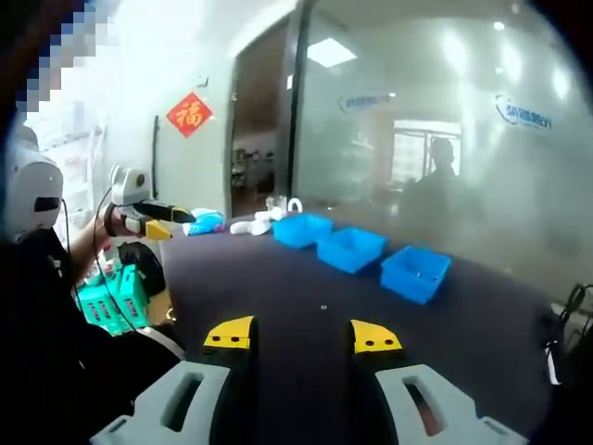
the surface at 183,327 camera depth ... 8.8 inches
red diamond sign (x, y) ... 189,114
